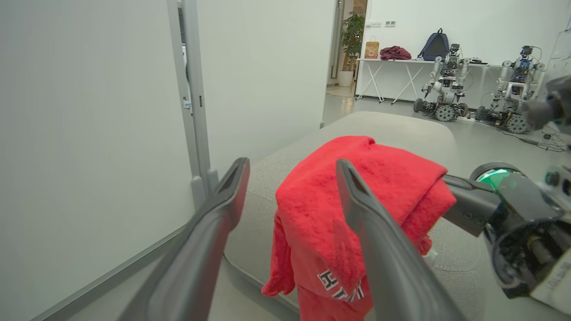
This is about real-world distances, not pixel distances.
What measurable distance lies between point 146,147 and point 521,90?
3761 millimetres

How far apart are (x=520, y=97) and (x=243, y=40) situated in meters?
3.339

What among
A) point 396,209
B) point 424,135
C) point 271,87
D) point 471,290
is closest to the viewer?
point 396,209

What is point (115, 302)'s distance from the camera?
21.85 inches

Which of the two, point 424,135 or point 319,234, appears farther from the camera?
point 424,135

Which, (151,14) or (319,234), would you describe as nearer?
(319,234)

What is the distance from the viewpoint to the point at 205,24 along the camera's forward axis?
0.638 m

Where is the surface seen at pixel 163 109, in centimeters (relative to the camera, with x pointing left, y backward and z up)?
(33.7, -59.7, 12.3)

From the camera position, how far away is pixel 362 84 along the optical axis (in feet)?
13.298

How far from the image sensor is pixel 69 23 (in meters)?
0.391

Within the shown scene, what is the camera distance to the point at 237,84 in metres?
0.803

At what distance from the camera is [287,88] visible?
42.81 inches

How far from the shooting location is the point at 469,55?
3.033 metres

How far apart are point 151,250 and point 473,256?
79.5cm

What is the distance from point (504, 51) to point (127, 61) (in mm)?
4237

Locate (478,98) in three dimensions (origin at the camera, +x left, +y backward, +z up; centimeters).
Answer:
(-281.9, -306.0, 79.6)

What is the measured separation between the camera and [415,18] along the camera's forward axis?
127.79 inches

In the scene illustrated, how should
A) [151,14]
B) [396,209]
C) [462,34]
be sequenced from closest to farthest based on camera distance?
[396,209]
[151,14]
[462,34]

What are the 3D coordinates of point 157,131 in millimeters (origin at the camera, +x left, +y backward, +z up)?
(353, -595, 61)

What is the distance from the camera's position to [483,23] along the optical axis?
2.826m

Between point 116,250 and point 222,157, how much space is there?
0.422 metres

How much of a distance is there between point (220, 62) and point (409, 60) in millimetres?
3588

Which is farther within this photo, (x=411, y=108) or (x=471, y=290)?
(x=411, y=108)
